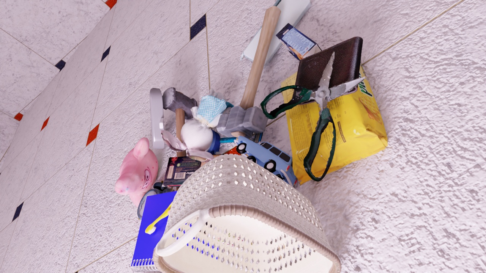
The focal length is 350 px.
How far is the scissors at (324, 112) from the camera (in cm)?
55.0
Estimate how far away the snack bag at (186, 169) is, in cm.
79.7
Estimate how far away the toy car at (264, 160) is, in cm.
66.0
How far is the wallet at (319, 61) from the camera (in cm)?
58.2
